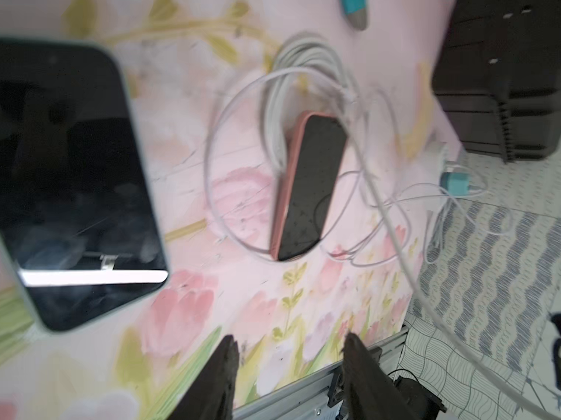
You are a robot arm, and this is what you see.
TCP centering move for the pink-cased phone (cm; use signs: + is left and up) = (-0.3, +3.2)
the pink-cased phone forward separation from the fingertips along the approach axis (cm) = 15.9
